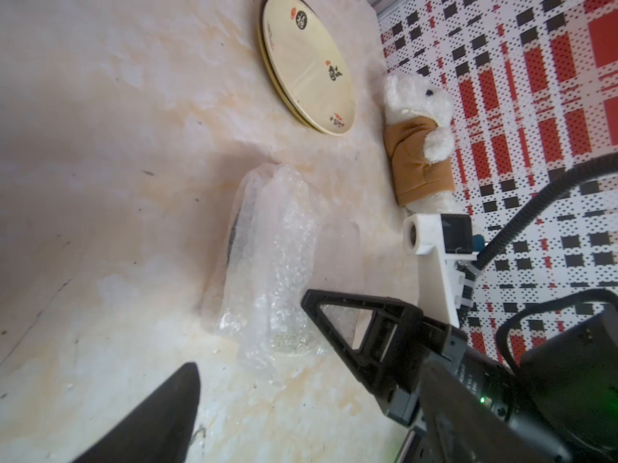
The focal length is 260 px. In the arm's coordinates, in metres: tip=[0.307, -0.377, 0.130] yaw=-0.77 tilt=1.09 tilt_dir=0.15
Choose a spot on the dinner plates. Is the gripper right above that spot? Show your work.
Dinner plates: at (308, 71)
Going straight down, the gripper lands at: (173, 351)
Offset right in the picture ≈ 0.105 m
Offset up in the picture ≈ 0.283 m
Picture right, in the arm's axes = (cos(yaw), sin(yaw)) = (cos(-0.77), sin(-0.77)) = (0.718, -0.696)
Picture up, in the arm's axes = (-sin(yaw), cos(yaw)) = (0.696, 0.718)
Move = offset right × picture right + offset up × picture up = 0.105 × (0.718, -0.696) + 0.283 × (0.696, 0.718) = (0.272, 0.130) m
Target = tip + move = (0.307, -0.377) + (0.272, 0.130) = (0.579, -0.247) m
Distance to move = √(0.272² + 0.130²) = 0.301 m
Lined up (within 0.02 m)? 0.301 ≥ 0.02, so no
